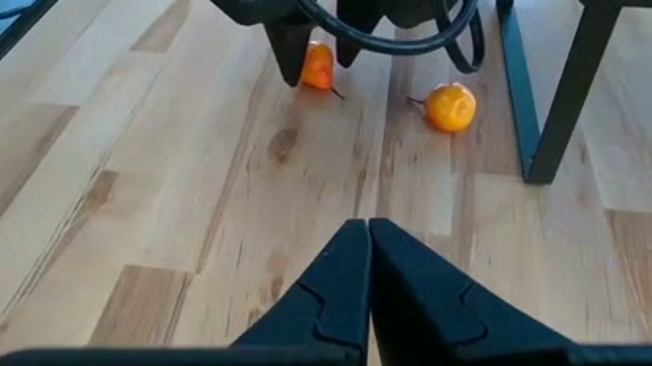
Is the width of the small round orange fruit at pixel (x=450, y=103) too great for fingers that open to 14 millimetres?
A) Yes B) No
A
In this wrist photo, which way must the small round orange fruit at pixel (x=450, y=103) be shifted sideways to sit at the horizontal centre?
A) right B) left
B
